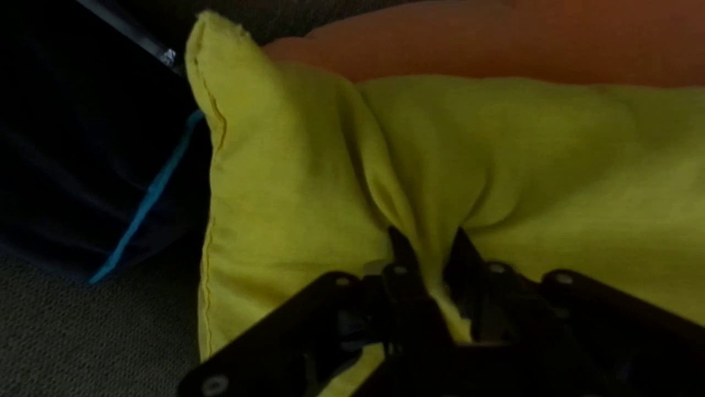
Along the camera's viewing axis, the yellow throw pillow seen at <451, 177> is 0.163 m out.
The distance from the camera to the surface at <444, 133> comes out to 0.168 m.
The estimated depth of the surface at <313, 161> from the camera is 0.155 m.
